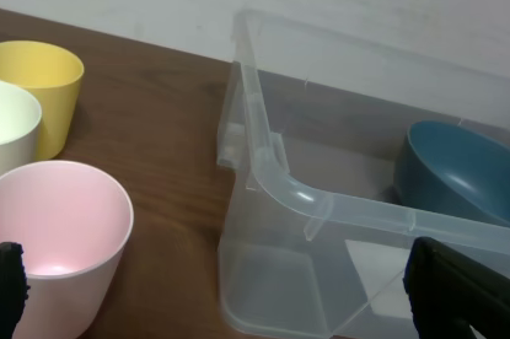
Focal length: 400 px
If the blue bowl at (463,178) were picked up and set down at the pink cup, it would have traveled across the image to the left.
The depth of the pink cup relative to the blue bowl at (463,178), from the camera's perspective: closer.
